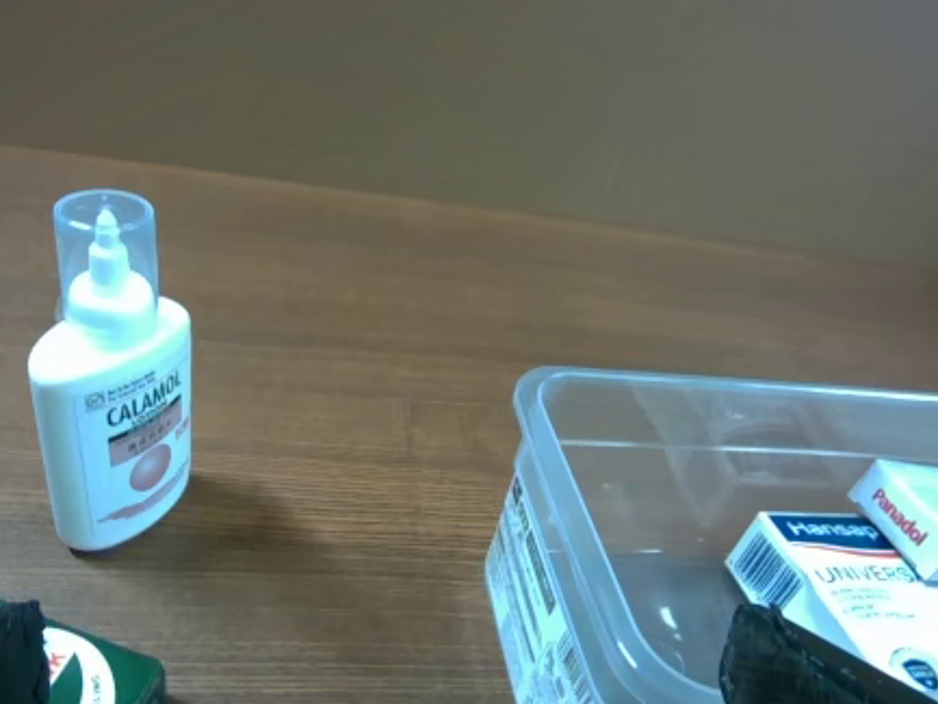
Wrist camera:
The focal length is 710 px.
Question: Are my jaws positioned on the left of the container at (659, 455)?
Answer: yes

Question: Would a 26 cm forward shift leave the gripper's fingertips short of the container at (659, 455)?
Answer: no

